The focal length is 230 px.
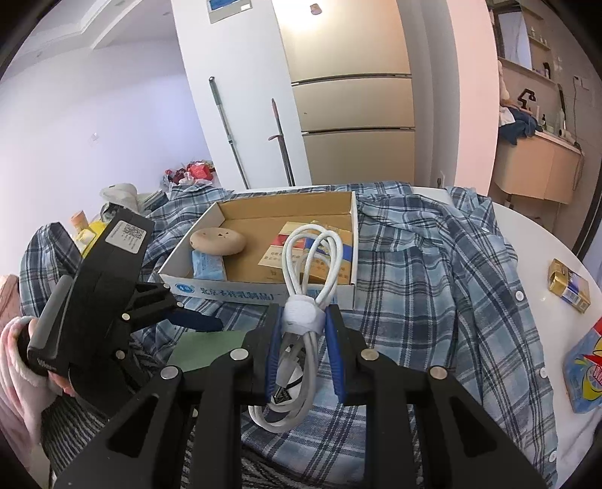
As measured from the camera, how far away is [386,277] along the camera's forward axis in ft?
0.81

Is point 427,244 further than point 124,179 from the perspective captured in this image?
No

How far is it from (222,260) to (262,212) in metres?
0.12

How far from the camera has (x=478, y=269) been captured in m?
0.18

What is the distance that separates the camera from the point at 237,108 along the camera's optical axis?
1.40m

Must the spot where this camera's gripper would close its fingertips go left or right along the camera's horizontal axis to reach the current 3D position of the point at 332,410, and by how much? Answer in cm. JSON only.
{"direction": "right", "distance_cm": 2.5}

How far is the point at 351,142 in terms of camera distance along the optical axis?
0.94 m

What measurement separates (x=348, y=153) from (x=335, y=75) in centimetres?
37.3

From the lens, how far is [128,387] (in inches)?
3.73

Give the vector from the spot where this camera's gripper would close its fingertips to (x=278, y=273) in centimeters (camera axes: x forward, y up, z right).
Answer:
(13.3, 1.1, -2.6)

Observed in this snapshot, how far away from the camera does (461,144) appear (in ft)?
2.77

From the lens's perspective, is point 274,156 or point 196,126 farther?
point 196,126

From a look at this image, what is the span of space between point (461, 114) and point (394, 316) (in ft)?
3.64

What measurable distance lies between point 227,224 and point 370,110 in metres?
0.82

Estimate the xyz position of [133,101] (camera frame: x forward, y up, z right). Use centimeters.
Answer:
(182.8, 184.1, -205.1)

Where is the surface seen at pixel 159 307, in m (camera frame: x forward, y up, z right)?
(0.171, -0.049, -0.123)

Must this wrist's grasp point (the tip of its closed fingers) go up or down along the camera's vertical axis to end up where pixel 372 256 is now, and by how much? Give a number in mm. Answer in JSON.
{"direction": "up", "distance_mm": 30}

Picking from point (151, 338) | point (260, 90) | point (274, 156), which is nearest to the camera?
point (151, 338)

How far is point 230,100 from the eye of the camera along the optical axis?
4.461 ft

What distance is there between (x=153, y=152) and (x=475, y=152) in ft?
10.69

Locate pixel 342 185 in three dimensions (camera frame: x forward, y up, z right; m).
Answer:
(0.439, 0.130, 0.085)

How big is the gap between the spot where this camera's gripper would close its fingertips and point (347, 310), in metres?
0.11

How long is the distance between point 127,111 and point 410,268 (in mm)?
3194

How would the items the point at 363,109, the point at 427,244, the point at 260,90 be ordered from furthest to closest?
the point at 260,90 > the point at 363,109 > the point at 427,244

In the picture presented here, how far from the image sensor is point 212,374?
6.6 centimetres

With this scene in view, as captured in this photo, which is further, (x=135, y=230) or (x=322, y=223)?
(x=322, y=223)

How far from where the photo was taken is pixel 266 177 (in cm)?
175.1
